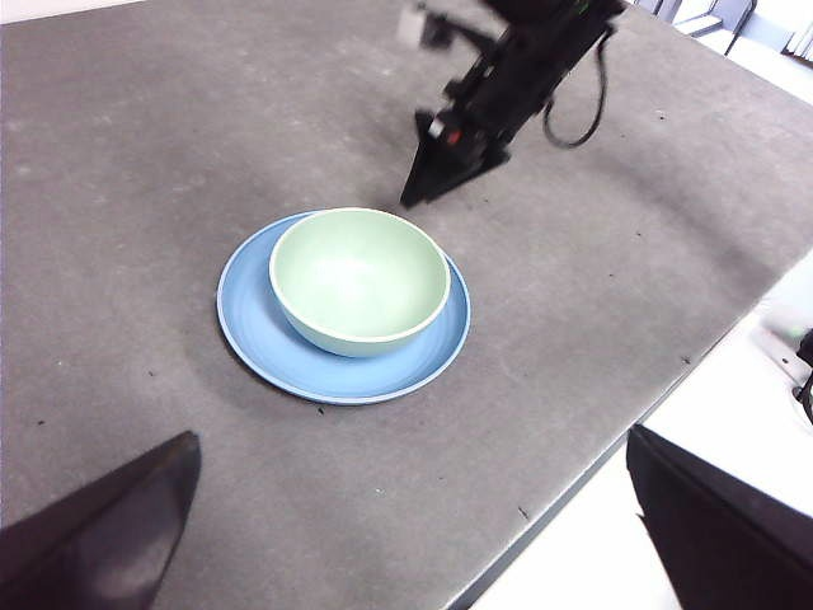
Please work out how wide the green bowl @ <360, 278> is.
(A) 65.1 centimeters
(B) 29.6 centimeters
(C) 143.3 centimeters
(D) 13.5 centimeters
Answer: D
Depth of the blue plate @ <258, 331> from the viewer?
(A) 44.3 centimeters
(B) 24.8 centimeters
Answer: A
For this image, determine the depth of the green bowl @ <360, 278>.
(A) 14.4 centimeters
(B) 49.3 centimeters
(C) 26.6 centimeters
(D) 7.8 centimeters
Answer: B
